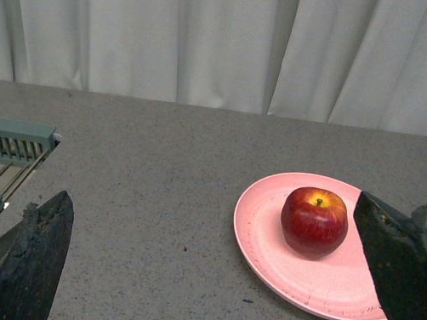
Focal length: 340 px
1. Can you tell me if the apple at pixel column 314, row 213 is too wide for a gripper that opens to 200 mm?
No
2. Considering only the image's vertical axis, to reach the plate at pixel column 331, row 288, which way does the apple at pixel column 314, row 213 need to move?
Down
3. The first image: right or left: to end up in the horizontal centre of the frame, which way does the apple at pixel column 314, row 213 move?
Left
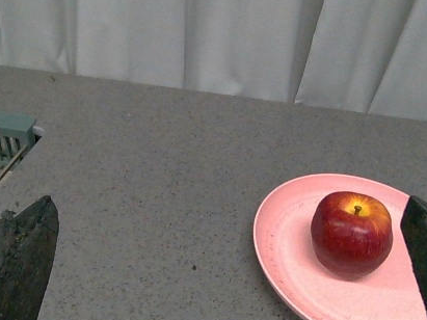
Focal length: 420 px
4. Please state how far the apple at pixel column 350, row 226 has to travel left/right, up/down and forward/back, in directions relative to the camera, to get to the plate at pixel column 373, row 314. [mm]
24 mm right, 85 mm down, 3 mm forward
